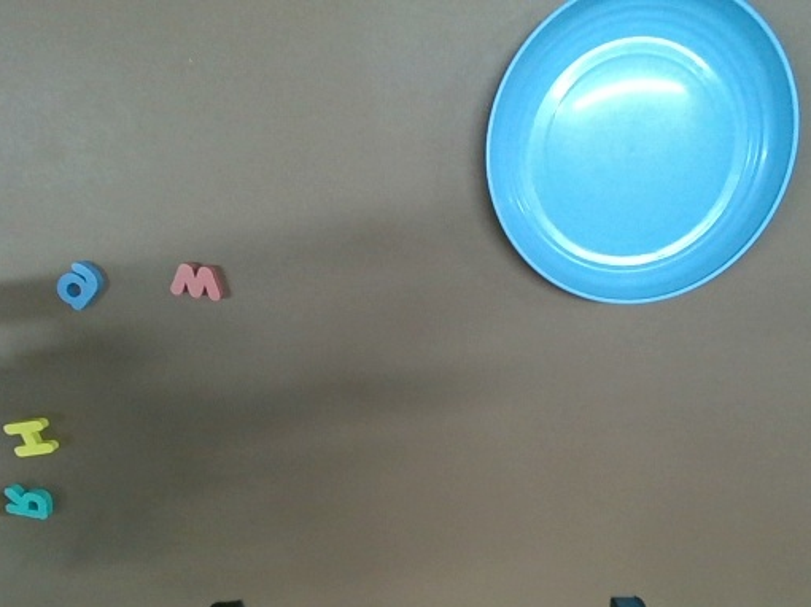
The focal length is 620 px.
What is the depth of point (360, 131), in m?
0.405
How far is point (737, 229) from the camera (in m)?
0.412
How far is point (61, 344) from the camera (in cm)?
46.5
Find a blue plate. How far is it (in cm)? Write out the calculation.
Location: (646, 119)
Edges: (487, 151), (795, 151)
Size in pixels = 795 - 487 = 308 px
Physical size ~ 19.4 cm
Distance = focal length * physical size / size in pixels = 620 * 19.4 / 308 = 39.1 cm
